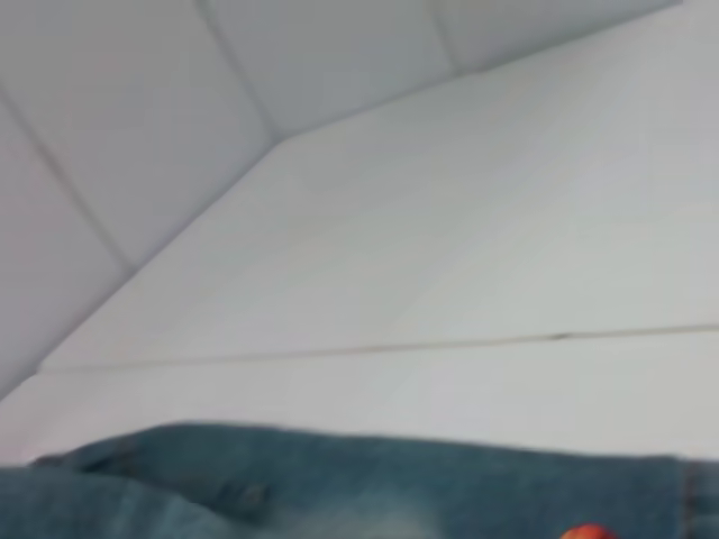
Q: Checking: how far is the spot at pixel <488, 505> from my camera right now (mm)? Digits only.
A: 332
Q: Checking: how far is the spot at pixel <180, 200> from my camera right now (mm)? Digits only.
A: 1026
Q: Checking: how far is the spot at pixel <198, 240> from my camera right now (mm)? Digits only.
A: 994
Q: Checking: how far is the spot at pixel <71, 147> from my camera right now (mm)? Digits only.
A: 891
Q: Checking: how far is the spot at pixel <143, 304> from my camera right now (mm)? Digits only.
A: 879
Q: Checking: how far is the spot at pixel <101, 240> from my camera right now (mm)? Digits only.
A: 925
